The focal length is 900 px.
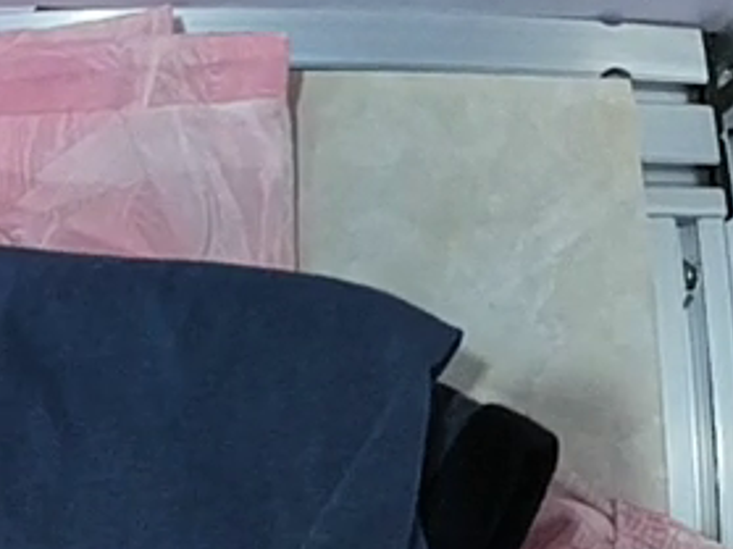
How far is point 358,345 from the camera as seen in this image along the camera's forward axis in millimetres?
178

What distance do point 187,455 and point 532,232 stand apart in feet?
0.406

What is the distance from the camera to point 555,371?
244 millimetres

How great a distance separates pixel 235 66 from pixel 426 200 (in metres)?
0.066

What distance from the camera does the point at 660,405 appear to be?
0.803ft

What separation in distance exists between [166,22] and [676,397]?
19.3cm

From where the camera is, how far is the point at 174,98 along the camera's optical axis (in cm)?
24.2

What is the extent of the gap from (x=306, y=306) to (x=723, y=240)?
16.2 centimetres

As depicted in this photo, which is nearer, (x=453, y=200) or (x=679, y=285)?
(x=453, y=200)

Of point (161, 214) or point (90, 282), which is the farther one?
point (161, 214)

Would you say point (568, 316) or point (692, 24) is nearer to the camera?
point (568, 316)

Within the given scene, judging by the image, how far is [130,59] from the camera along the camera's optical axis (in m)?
0.241

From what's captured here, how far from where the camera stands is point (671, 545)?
0.208m

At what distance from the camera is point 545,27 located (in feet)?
0.921

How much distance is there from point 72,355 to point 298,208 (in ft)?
0.283

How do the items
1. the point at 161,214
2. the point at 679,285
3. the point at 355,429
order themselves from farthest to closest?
the point at 679,285, the point at 161,214, the point at 355,429

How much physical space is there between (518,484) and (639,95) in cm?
15.4

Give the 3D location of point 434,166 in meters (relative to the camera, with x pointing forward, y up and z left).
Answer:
(0.254, 0.031, -0.019)

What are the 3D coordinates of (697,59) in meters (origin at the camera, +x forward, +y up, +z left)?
(0.286, 0.074, -0.113)

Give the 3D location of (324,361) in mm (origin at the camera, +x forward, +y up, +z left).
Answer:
(177, -17, 8)

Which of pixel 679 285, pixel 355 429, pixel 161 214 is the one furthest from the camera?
pixel 679 285

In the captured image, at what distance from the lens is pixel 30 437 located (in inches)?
7.01

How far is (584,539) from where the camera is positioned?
0.203 meters
